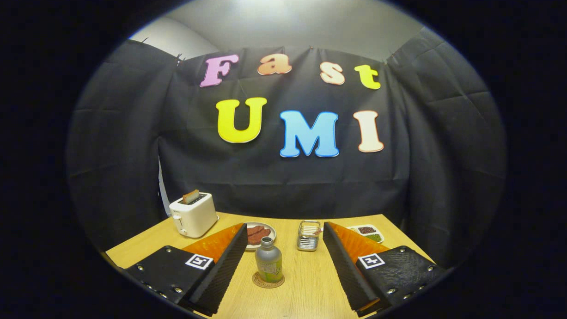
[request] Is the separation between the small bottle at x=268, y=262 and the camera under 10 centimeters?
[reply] nope
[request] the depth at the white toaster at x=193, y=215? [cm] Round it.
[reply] 48
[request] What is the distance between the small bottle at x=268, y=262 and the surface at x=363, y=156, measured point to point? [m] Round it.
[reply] 0.74
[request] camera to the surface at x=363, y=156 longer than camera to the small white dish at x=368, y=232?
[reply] yep
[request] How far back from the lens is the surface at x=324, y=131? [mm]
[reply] 781
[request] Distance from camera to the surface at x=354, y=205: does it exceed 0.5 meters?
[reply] yep
